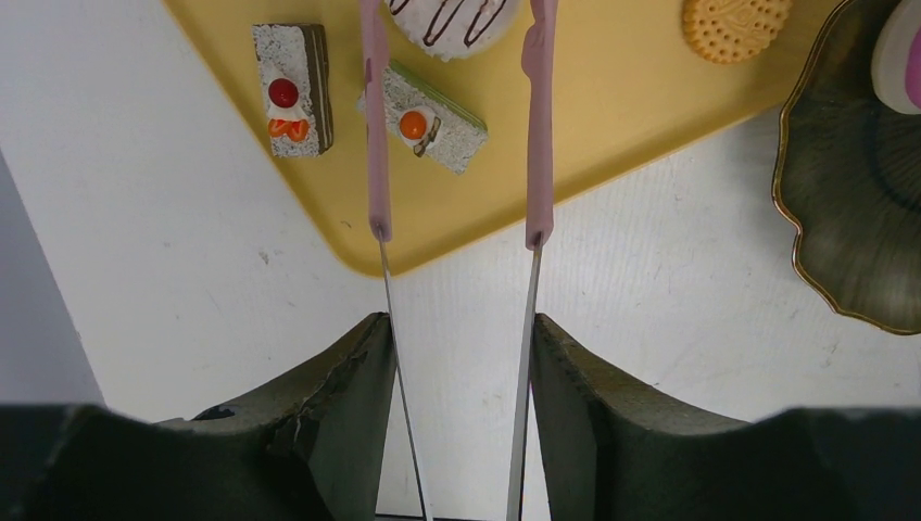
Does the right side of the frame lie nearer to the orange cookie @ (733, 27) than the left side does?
Yes.

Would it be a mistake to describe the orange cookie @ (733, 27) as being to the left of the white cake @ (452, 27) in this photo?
Yes.

